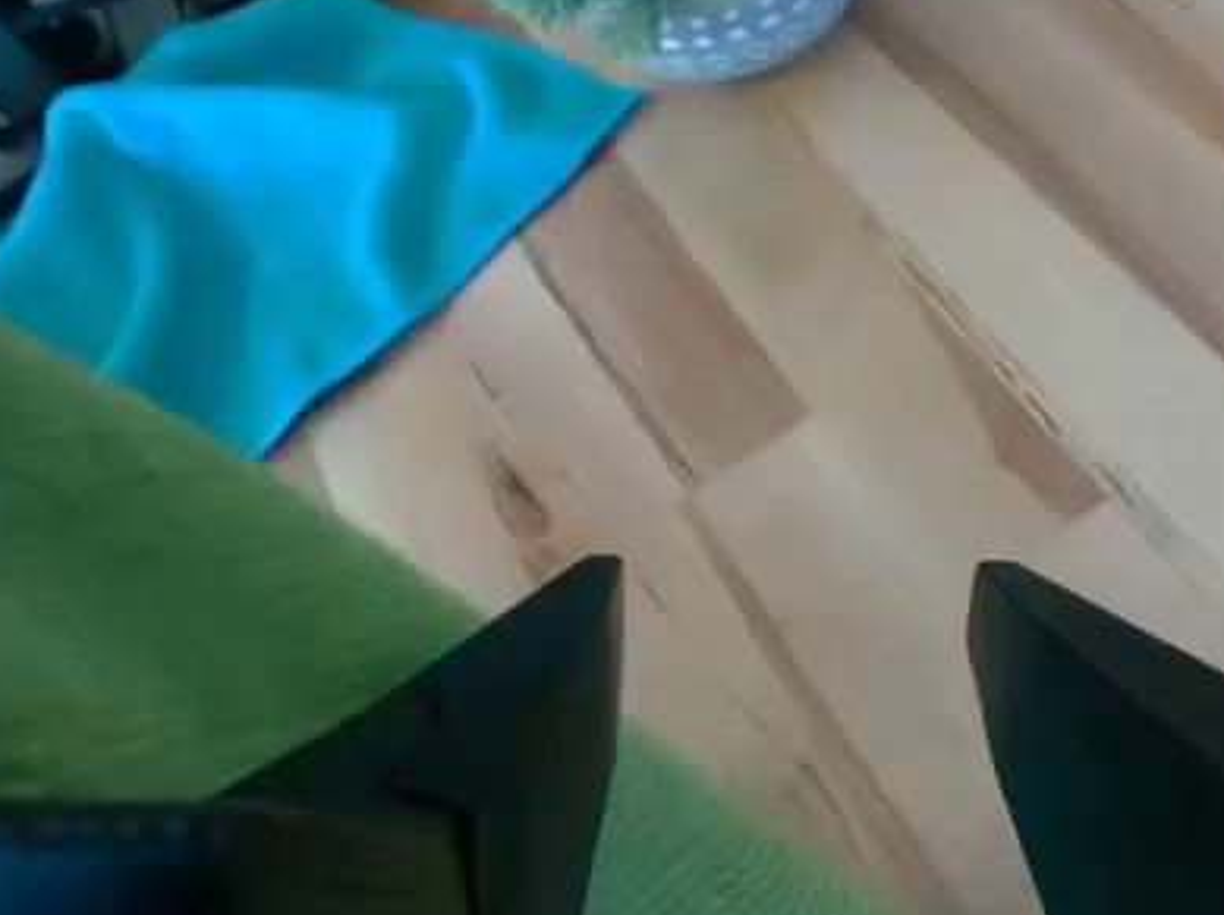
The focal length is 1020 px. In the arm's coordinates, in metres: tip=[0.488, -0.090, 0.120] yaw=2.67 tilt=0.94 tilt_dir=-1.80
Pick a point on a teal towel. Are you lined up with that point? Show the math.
Teal towel: at (287, 183)
Where the gripper would land if lowered straight down: (967, 823)
Offset right in the image ~ -0.204 m
Offset up in the image ~ 0.220 m
Image right, in the arm's axes = (cos(yaw), sin(yaw)) = (cos(2.67), sin(2.67)) = (-0.891, 0.454)
Image up, in the arm's axes = (-sin(yaw), cos(yaw)) = (-0.454, -0.891)
Move = offset right * image right + offset up * image up = -0.204 * (-0.891, 0.454) + 0.220 * (-0.454, -0.891) = (0.082, -0.289) m
New position = tip + move = (0.488, -0.090) + (0.082, -0.289) = (0.570, -0.379) m
Length of the move = sqrt(0.082**2 + (-0.289)**2) = 0.300 m
Lined up (within 0.02 m)? 0.300 >= 0.02, so no
